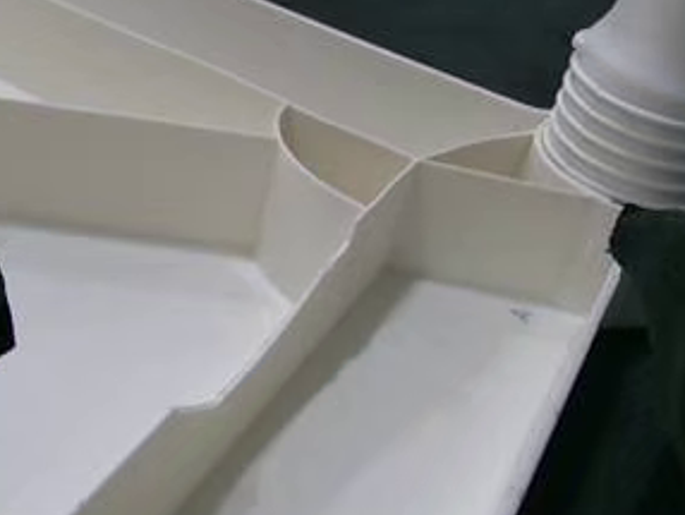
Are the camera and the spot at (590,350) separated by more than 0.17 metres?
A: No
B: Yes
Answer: B
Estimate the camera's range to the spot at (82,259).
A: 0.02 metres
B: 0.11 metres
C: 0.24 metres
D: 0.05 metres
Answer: C
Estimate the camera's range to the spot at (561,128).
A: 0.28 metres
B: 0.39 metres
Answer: A
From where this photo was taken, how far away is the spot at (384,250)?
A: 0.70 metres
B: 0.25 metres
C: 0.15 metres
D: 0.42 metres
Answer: B
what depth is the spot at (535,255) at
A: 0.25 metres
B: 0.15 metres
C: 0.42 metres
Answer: A
